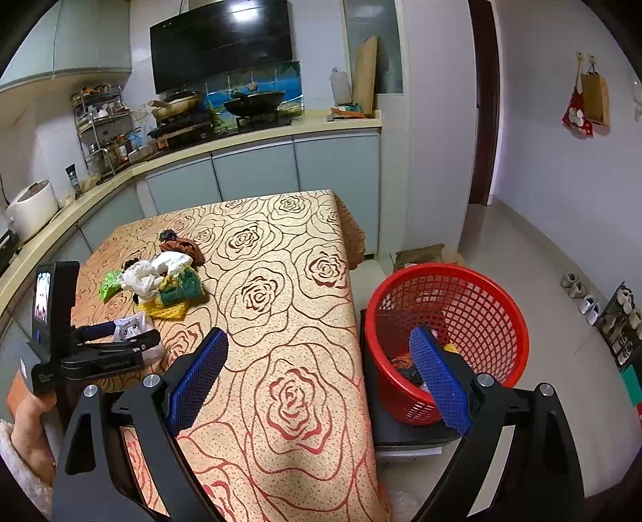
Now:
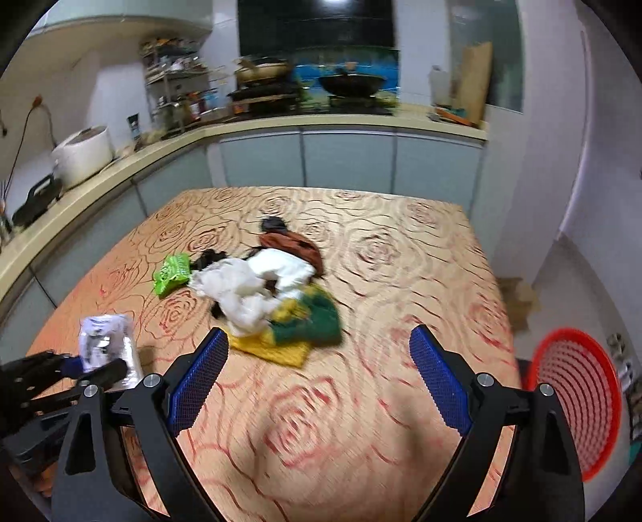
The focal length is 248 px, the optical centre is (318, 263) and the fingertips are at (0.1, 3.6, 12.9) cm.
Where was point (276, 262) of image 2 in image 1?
[167, 257]
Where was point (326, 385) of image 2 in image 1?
[195, 327]
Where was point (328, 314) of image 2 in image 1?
[191, 281]
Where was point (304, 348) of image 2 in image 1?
[181, 305]
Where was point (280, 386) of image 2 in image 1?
[169, 333]
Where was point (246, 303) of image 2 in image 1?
[143, 280]
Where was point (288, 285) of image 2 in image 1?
[173, 269]
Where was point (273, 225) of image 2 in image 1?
[166, 236]
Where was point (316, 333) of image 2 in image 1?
[187, 294]
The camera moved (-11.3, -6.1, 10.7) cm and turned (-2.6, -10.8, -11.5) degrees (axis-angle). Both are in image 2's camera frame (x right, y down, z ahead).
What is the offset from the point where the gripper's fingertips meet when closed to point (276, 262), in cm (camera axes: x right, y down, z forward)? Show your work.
Same point in image 1: (167, 257)
Lens distortion: too large to triangulate
Depth by eye ≈ 24.2 cm
Right of the camera = (x - centre x) × depth / focal length = (276 - 318) × 24.2 / 248 = -4.1 cm
Down from the camera = (y - centre y) × depth / focal length = (262 - 263) × 24.2 / 248 = -0.1 cm
From the fingertips = (right, down, depth) - fingertips = (-4.1, -0.1, 24.2) - (0.1, 3.6, 12.9) = (-4.2, -3.7, 11.3) cm
If I closed now, would that point be between the fingertips? no
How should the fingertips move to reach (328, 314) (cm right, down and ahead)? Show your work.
Same point in image 1: (191, 281)
Lens distortion: too large to triangulate
Depth by eye ≈ 20.5 cm
Right of the camera = (x - centre x) × depth / focal length = (328 - 318) × 20.5 / 248 = 0.8 cm
Down from the camera = (y - centre y) × depth / focal length = (314 - 263) × 20.5 / 248 = 4.2 cm
From the fingertips = (right, down, depth) - fingertips = (0.8, 4.2, 20.5) - (0.1, 3.6, 12.9) = (0.7, 0.6, 7.6) cm
If I closed now, would that point be between the fingertips? no
